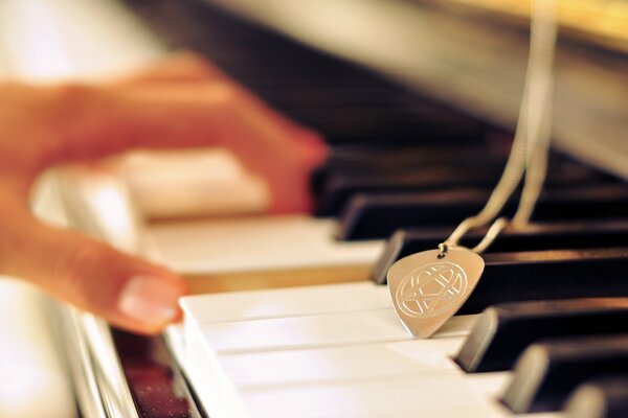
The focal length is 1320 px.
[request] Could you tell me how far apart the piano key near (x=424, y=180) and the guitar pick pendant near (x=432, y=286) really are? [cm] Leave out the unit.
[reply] 11.0
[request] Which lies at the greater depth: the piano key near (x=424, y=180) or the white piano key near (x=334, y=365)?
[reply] piano key
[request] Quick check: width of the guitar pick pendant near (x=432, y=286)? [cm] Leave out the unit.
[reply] 2.3
